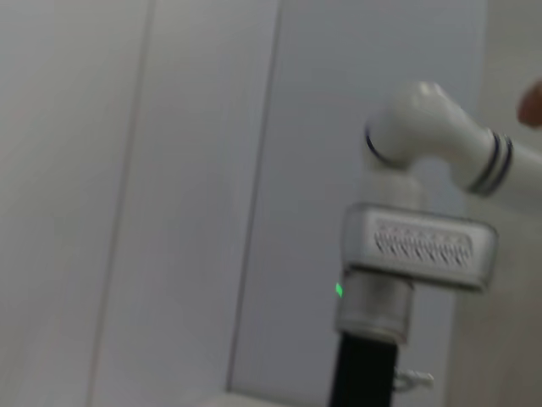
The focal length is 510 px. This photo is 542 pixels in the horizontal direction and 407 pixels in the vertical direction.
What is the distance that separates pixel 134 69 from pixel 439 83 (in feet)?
1.82

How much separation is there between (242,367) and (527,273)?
1079mm

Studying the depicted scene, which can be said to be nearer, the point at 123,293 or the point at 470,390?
the point at 123,293

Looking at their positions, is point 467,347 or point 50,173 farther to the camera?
point 467,347

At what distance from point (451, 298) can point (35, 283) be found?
643mm

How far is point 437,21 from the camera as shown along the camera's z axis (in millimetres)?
948

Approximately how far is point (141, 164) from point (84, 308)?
0.620 feet

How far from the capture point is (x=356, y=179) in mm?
938

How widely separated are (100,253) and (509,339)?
1404 millimetres

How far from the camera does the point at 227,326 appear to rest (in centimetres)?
91.5

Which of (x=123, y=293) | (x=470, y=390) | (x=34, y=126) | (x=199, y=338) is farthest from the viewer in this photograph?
(x=470, y=390)

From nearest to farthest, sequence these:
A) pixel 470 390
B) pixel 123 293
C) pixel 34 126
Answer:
1. pixel 34 126
2. pixel 123 293
3. pixel 470 390

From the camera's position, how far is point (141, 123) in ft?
2.15

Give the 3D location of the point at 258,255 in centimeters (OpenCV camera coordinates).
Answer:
(-1.2, 9.3, 96.5)

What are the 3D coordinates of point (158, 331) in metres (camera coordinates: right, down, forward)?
(-0.149, 0.176, 0.725)

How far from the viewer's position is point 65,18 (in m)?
0.53

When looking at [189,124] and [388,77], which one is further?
[388,77]

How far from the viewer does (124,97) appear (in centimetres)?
62.3

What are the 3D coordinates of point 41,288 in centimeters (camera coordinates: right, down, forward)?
(-22.9, 8.4, 53.1)

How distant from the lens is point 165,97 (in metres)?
0.70

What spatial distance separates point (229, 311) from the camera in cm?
91.5

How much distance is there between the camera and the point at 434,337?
2.828 feet

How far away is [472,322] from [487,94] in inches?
30.12
